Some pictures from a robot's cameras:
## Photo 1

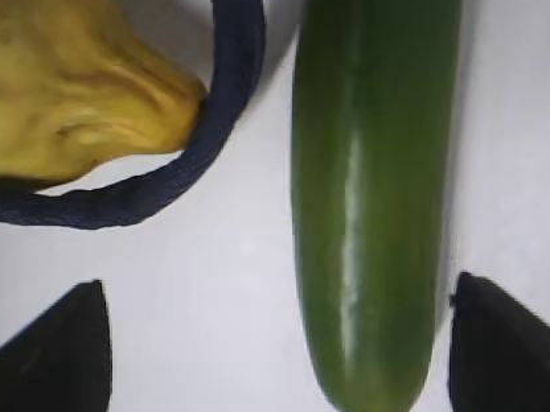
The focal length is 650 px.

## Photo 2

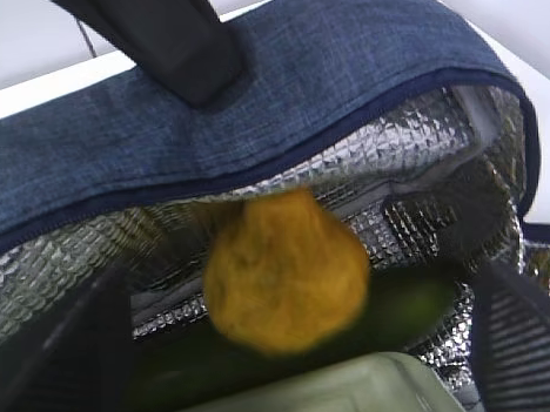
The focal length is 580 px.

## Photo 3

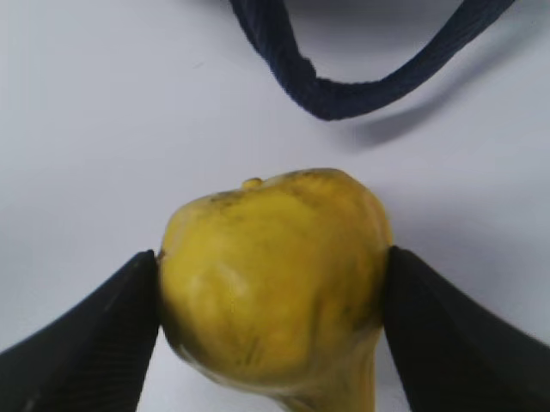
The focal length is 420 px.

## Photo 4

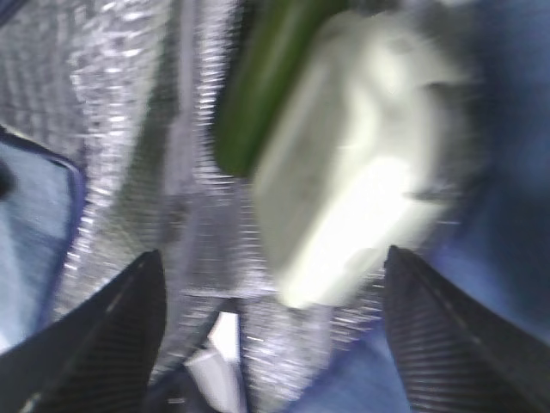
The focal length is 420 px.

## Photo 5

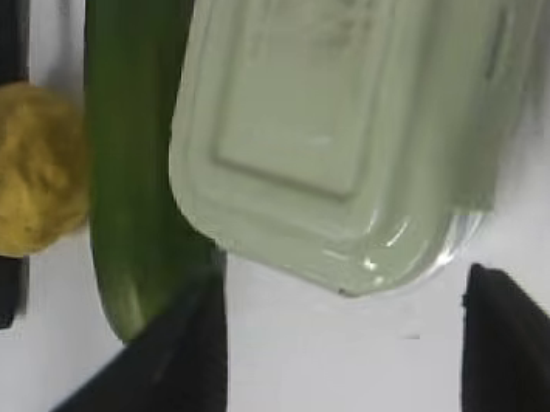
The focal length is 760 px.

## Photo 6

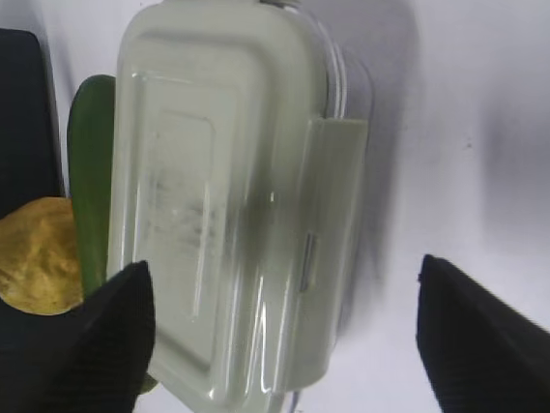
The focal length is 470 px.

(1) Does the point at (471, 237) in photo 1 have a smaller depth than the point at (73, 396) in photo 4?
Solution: No.
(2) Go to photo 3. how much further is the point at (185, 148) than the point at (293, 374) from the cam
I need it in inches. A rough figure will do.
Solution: ~5 inches.
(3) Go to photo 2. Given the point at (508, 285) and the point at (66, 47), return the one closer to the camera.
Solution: The point at (508, 285).
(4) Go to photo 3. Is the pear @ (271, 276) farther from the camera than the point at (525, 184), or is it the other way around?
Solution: The point at (525, 184).
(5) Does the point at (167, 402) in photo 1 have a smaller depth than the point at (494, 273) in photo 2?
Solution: No.
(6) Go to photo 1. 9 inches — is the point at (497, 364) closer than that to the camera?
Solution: Yes.
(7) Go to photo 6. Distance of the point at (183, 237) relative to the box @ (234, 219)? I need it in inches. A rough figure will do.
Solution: ~1 inch.
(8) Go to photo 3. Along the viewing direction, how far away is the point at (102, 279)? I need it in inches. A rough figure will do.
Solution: ~8 inches.
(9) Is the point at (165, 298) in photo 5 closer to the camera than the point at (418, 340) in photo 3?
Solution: No.
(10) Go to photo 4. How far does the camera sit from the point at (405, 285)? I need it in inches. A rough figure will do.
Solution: ~4 inches.
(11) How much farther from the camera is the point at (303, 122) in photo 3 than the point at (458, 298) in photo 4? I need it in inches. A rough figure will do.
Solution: 6 inches.
